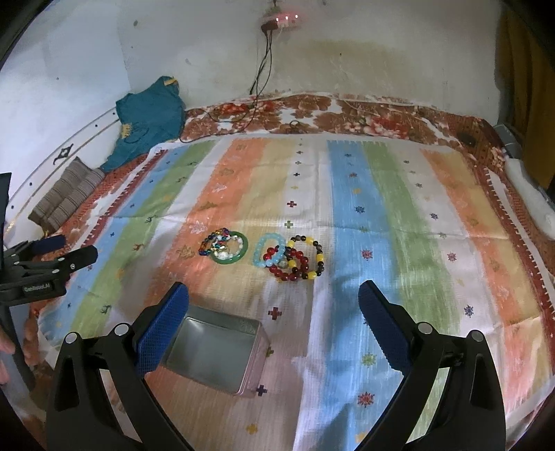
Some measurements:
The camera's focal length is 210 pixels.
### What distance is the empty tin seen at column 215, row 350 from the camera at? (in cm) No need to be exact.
approximately 25 centimetres

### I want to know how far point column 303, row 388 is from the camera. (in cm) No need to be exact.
approximately 21 centimetres

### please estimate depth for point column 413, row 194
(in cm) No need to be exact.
approximately 44 centimetres

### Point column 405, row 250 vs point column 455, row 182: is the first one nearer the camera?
yes

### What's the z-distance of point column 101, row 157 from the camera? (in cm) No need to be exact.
approximately 81 centimetres

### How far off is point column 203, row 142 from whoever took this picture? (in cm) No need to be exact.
approximately 74 centimetres

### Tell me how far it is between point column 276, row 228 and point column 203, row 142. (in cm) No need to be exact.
approximately 54 centimetres

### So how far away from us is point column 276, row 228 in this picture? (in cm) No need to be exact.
approximately 41 centimetres

